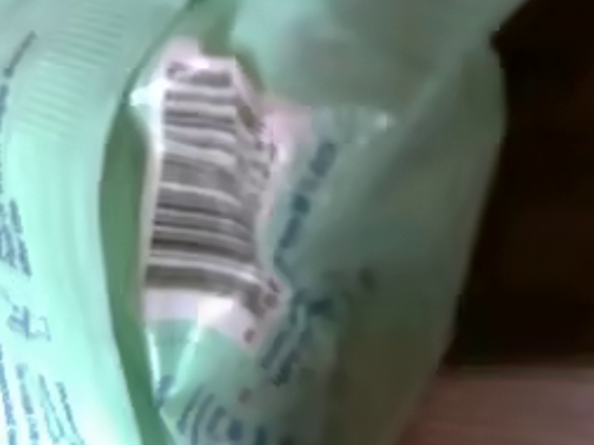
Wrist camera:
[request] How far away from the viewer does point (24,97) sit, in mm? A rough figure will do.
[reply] 96 mm
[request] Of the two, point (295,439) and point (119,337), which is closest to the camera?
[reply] Point (295,439)
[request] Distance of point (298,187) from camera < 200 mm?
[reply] Yes
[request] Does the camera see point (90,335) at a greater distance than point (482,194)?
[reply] Yes
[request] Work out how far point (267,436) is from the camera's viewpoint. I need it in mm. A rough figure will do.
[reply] 79 mm
